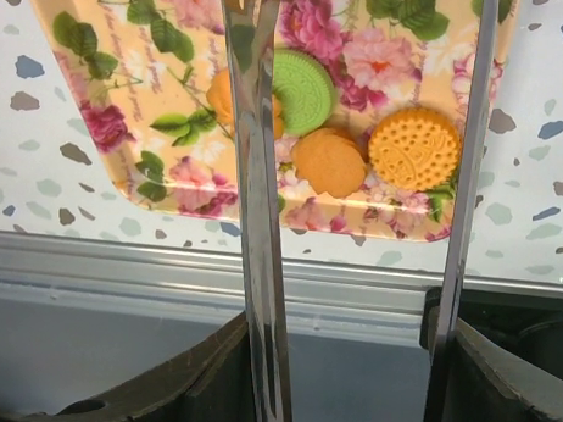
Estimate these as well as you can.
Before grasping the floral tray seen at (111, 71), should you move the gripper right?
Nope.
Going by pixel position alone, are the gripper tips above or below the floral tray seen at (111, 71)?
Below.
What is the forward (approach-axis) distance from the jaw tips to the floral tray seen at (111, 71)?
16 centimetres.
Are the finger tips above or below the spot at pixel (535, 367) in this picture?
Above.
